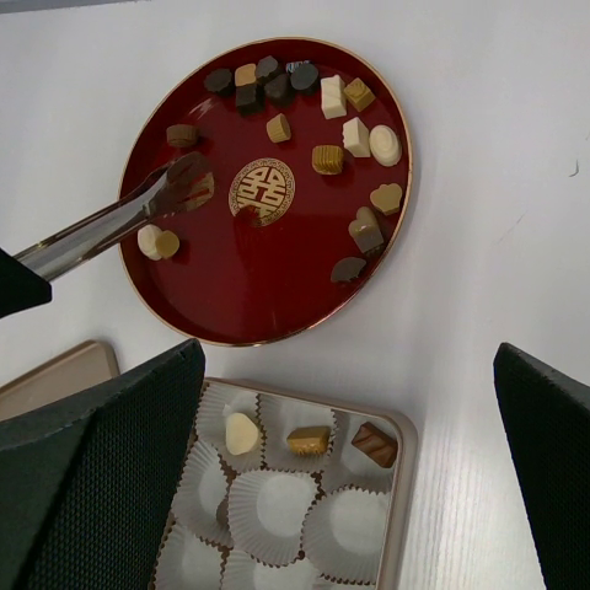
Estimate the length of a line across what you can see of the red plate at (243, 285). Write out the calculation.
Actual size ≈ 29.7 cm
Edge pixels: (170, 325), (357, 58)
Apparent size = √((357 - 170)² + (325 - 58)²) = 326 px
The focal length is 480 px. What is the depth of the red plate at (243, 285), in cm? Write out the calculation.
Depth = focal length × actual size / apparent size = 480 × 29.7 / 326 = 43.7 cm
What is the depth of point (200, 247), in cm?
46.9
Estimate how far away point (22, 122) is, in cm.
59.5
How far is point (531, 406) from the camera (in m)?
0.119
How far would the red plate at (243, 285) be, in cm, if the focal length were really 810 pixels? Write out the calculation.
Depth = focal length × actual size / apparent size = 810 × 29.7 / 326 = 73.8 cm
